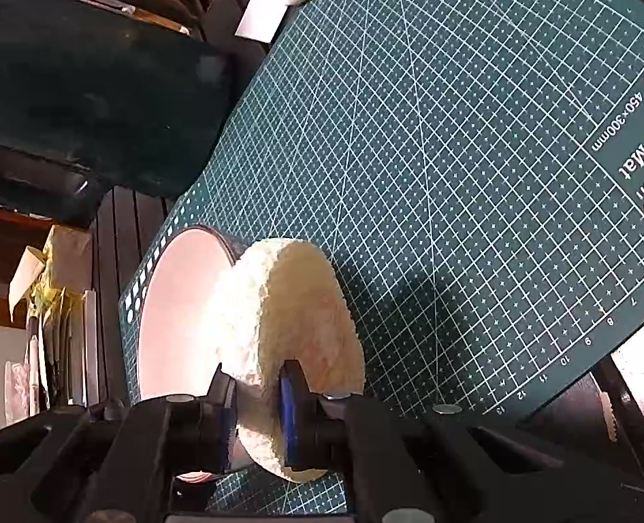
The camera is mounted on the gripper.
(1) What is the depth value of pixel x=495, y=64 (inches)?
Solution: 7.5 inches
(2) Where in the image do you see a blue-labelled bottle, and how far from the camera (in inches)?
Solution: I don't see any blue-labelled bottle in this image.
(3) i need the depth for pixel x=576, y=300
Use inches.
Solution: 6.0 inches
